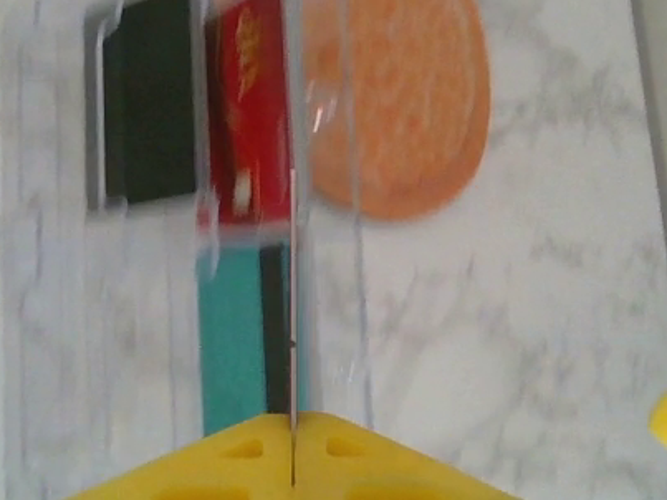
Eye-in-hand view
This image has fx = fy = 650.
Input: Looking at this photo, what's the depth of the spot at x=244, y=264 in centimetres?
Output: 23.2
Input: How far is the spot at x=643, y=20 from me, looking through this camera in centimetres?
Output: 64.2
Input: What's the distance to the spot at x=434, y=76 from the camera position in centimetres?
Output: 41.7
